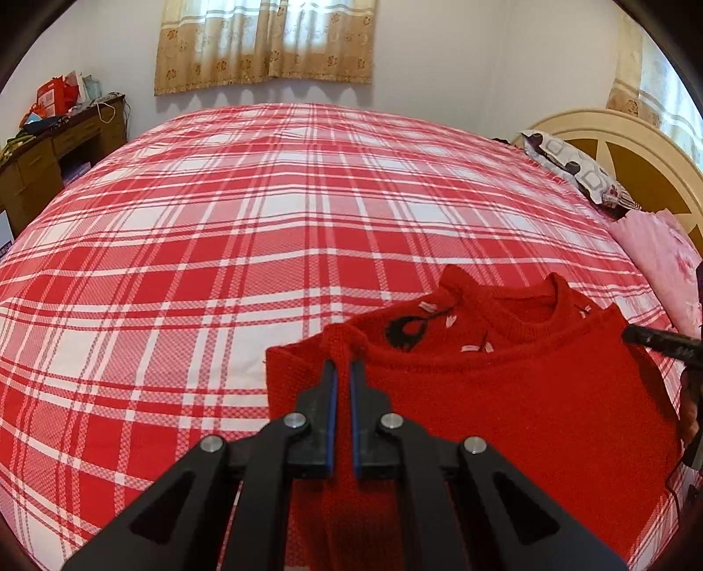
[request] I need to know: is the spot at (511, 159) nearer the camera than the spot at (504, 363) is?
[reply] nope
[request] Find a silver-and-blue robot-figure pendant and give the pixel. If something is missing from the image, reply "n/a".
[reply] n/a
[request] is the spot at (203, 143) more distant from the lens than the spot at (121, 324)
[reply] yep
